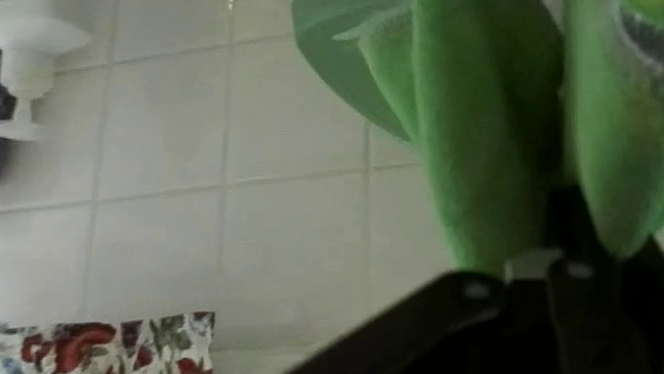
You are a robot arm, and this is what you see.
- Say the depth of the spot at column 427, row 212. A rough figure will do.
- Along the camera's viewing axis, the spot at column 427, row 212 is 0.49 meters out.
- How far off is the green cloth at column 634, row 128 from whoever took this picture? A rough figure will do.
- The green cloth at column 634, row 128 has a depth from the camera of 0.13 meters.
- How far does the spot at column 297, row 281 lie from the point of view of this shot? A rough figure will do.
- In this image, the depth of the spot at column 297, row 281 is roughly 0.51 meters.
- camera to the spot at column 71, row 156 distance pls
A rough figure will do.
- The image puts the spot at column 71, row 156 at a depth of 0.62 meters.
- How much is the distance from the spot at column 427, row 212 to the green cloth at column 634, row 128? A rough figure will do.
- In the real scene, the spot at column 427, row 212 and the green cloth at column 634, row 128 are separated by 0.36 meters, point to point.
- How far away from the viewer does the spot at column 157, row 169 sit? A rough figure will do.
- The spot at column 157, row 169 is at a depth of 0.58 meters.
- Distance of the spot at column 65, row 223 from the lens? A rough figure will do.
- Along the camera's viewing axis, the spot at column 65, row 223 is 0.61 meters out.
- Distance of the spot at column 197, row 133 from camera < 0.4 meters?
- Nope
